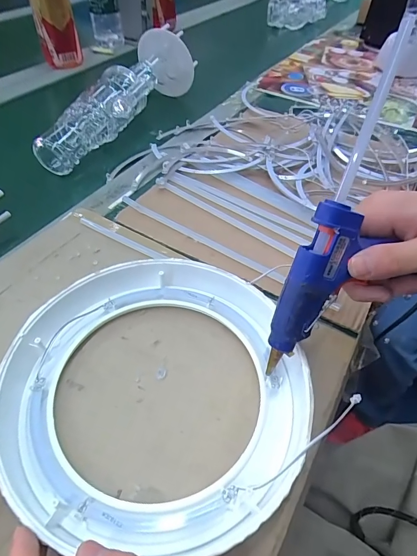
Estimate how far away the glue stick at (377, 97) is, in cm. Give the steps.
Endpoints: (411, 12), (339, 202)
True size ≈ 11.9 cm
Size in the image = √((411 - 339)² + (202 - 12)²) = 203 px
Focal length ≈ 360 px
Depth = focal length × true size / size in the image = 360 × 11.9 / 203 = 21.1 cm
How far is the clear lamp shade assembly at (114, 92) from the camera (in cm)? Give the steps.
Endpoints: (33, 153), (186, 46)
True size ≈ 27.3 cm
Size in the image = √((186 - 33)² + (153 - 46)²) = 187 px
Depth = focal length × true size / size in the image = 360 × 27.3 / 187 = 52.6 cm
